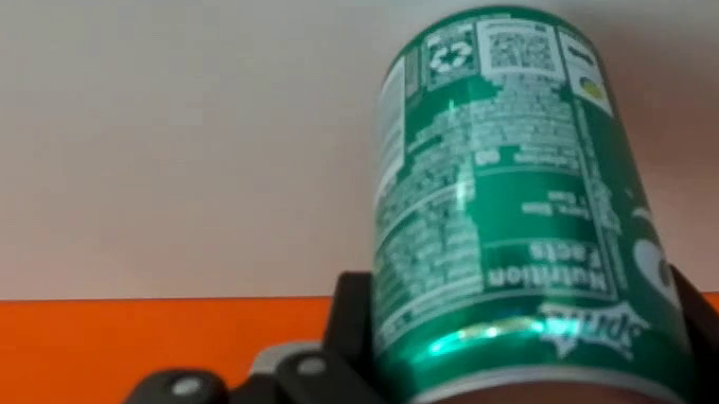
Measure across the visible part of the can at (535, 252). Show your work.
Real size ≈ 5.2 cm
Edges: (372, 278), (658, 234)
Apparent size = √((658 − 372)² + (278 − 234)²) = 289 px
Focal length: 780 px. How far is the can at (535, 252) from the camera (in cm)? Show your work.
Depth = focal length × real size ÷ apparent size = 780 × 5.2 ÷ 289 = 14.0 cm
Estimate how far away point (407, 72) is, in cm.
17.6
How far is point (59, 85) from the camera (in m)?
0.232
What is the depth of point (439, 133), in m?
0.151
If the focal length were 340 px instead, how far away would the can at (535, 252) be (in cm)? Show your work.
Depth = focal length × real size ÷ apparent size = 340 × 5.2 ÷ 289 = 6.1 cm
